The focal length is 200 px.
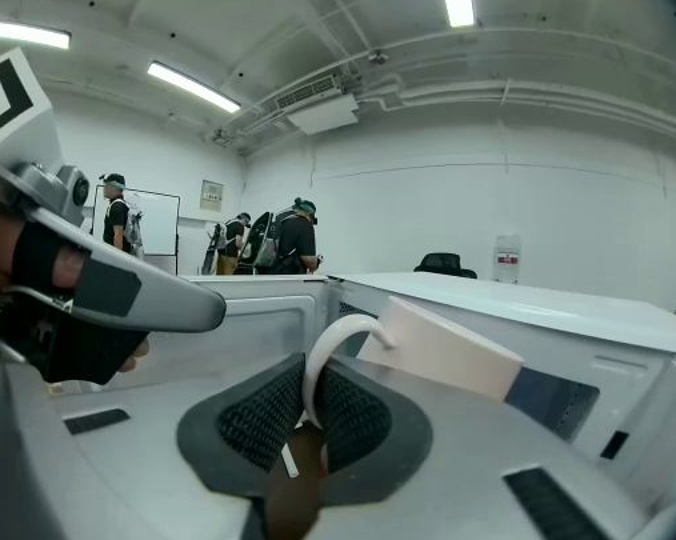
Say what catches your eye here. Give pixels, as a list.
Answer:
- cup (450, 348)

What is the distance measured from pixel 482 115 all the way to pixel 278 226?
2.70m

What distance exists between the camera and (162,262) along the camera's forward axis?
97.99 inches

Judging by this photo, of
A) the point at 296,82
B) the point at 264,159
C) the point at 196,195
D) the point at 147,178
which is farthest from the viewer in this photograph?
the point at 264,159

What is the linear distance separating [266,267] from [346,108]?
7.288 ft

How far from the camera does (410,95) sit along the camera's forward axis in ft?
5.49

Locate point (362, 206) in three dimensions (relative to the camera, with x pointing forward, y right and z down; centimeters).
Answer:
(261.8, 32.8, -84.9)

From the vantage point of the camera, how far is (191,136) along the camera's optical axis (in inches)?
103.64

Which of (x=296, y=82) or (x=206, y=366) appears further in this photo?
(x=296, y=82)

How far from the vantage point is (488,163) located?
6.072 ft

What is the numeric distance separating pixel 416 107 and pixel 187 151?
3.75m

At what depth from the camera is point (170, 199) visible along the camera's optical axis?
2278mm

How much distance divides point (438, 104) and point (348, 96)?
3.894ft

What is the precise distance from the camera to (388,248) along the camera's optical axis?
247.9 centimetres

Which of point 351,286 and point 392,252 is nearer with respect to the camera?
point 351,286

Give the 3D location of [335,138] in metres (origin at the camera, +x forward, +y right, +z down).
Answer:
(2.741, -0.004, -2.012)

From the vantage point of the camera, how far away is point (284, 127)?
2.93 meters

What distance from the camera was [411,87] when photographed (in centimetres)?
164.4
